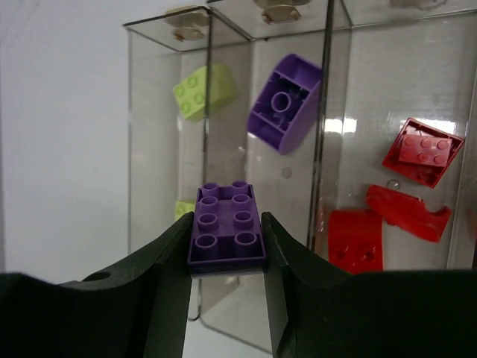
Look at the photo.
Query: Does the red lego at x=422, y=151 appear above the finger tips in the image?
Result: yes
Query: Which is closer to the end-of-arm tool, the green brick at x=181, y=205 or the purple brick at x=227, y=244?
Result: the purple brick
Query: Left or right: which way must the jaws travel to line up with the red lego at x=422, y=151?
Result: right
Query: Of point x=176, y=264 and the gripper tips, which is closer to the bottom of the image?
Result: point x=176, y=264
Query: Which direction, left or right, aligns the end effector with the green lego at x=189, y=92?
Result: left
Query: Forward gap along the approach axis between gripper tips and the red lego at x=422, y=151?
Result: approx. 36 mm
